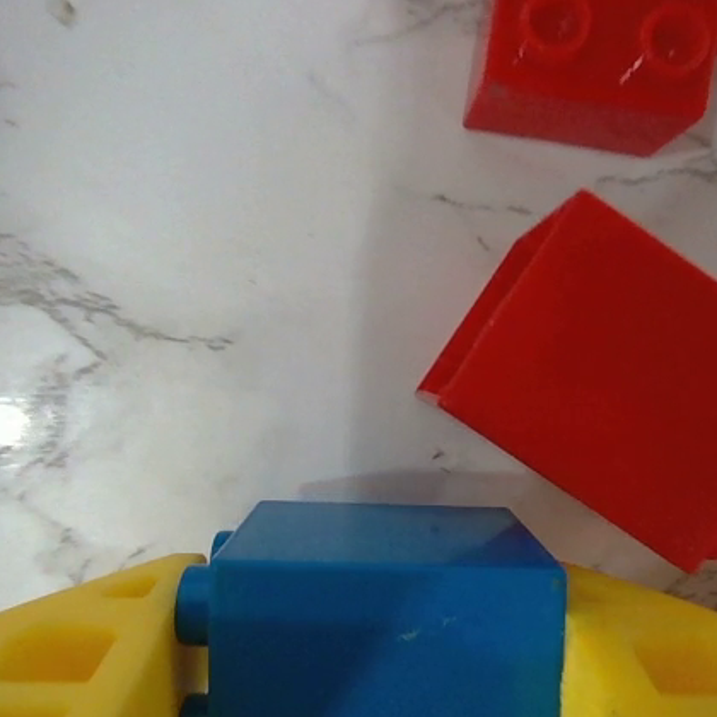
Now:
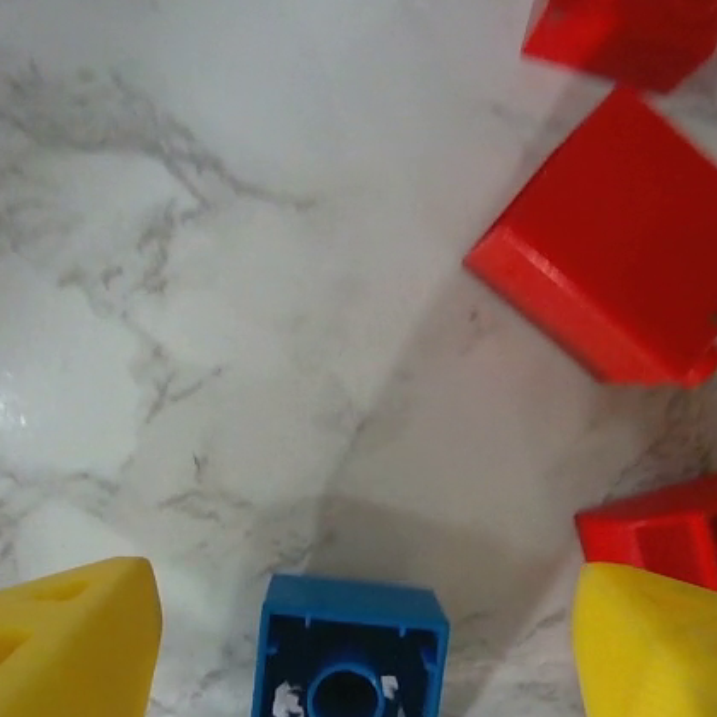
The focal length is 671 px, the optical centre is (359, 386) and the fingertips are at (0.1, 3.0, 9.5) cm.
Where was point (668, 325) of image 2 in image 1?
[674, 504]
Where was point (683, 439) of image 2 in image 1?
[709, 573]
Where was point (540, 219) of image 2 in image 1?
[488, 389]
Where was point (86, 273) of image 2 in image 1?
out of view
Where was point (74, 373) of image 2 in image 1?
out of view
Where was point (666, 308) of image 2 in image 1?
[670, 482]
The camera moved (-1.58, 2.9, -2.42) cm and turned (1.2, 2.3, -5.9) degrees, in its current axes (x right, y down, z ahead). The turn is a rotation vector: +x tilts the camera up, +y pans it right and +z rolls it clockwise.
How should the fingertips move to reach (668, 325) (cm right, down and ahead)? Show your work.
Same point in image 1: (674, 504)
Lens distortion: small
With the camera's turn undone = (674, 504) rotated by (-1.2, -2.3, 5.9) degrees = (629, 546)
Parallax in y = 546 - 325 = 221 px
Pixels from centre = 546 - 386 = 160 px
Depth = (focal length × move down - pixels from centre × move ahead) / parallax = (671 × 2.9 - 160 × (-2.42)) / 221 = (1945.9 - (-387.2)) / 221 = 2333.1 / 221 = 10.6 cm
Right of the camera = (x - centre x) × depth / focal length = (668 - 359) × 10.6 / 671 = 4.9 cm
Down from the camera = (y - centre y) × depth / focal length = (325 - 386) × 10.6 / 671 = -1.0 cm
From the fingertips = (right, down, depth) - fingertips = (4.9, -1.0, 10.6) - (0.1, 3.0, 9.5) = (4.8, -4.0, 1.1) cm
Between the fingers? no
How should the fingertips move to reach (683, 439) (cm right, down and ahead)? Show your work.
Same point in image 1: (709, 573)
Lens distortion: small
With the camera's turn undone = (709, 573) rotated by (-1.2, -2.3, 5.9) degrees = (656, 618)
Parallax in y = 618 - 439 = 179 px
Pixels from centre = 618 - 386 = 232 px
Depth = (focal length × move down - pixels from centre × move ahead) / parallax = (671 × 2.9 - 232 × (-2.42)) / 179 = (1945.9 - (-561.44)) / 179 = 2507.34 / 179 = 14.0 cm
Right of the camera = (x - centre x) × depth / focal length = (683 - 359) × 14.0 / 671 = 6.8 cm
Down from the camera = (y - centre y) × depth / focal length = (439 - 386) × 14.0 / 671 = 1.1 cm
From the fingertips = (right, down, depth) - fingertips = (6.8, 1.1, 14.0) - (0.1, 3.0, 9.5) = (6.7, -1.9, 4.5) cm
Between the fingers? no
